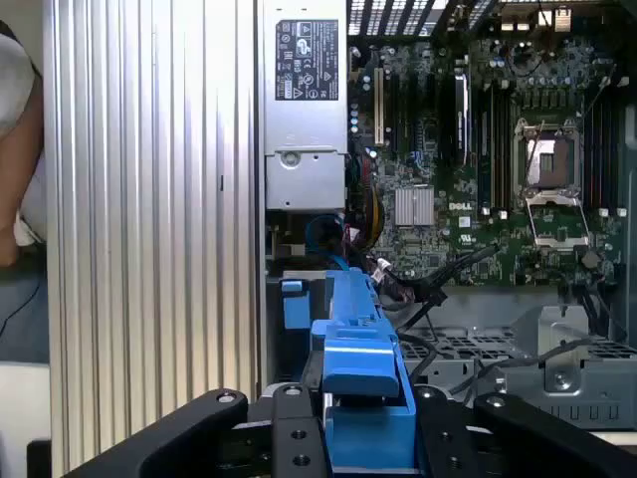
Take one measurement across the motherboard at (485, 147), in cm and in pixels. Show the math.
Real span ≈ 27.6 cm
Endpoints: (482, 40), (491, 284)
Apparent span = √((491 − 482)² + (284 − 40)²) = 244 px
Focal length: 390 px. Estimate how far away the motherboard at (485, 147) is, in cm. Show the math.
Distance = focal length × real span / apparent span = 390 × 27.6 / 244 = 44.1 cm
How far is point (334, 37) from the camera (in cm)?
30.6
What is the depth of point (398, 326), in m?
0.47
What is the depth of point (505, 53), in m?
0.43
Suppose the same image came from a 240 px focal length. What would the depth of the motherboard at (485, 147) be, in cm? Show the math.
Distance = focal length × real span / apparent span = 240 × 27.6 / 244 = 27.1 cm
